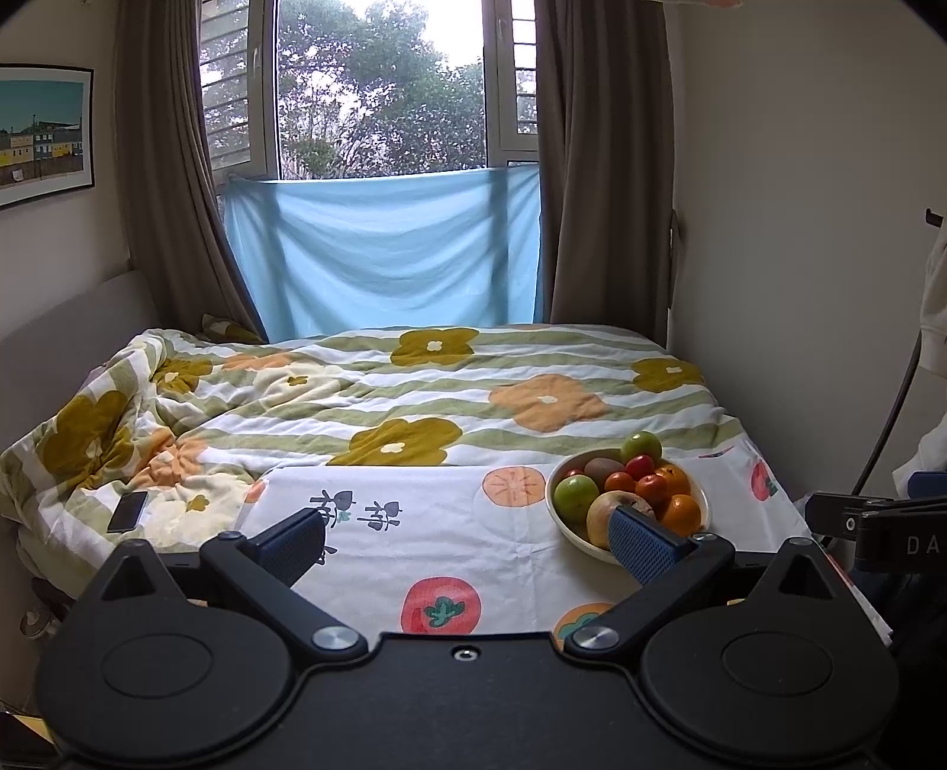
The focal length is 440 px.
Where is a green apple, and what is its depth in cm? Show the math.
Pixel: (573, 493)
Opposite edges: (562, 518), (585, 475)
Size in pixels = √((585 - 562)² + (518 - 475)²) = 49 px
Physical size ≈ 5.4 cm
Depth = focal length × physical size / size in pixels = 440 × 5.4 / 49 = 48.5 cm
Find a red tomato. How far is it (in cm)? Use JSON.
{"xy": [438, 605], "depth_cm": 40.0}
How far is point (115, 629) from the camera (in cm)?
4.9
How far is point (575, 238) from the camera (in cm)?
150.8
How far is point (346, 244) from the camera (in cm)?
164.7
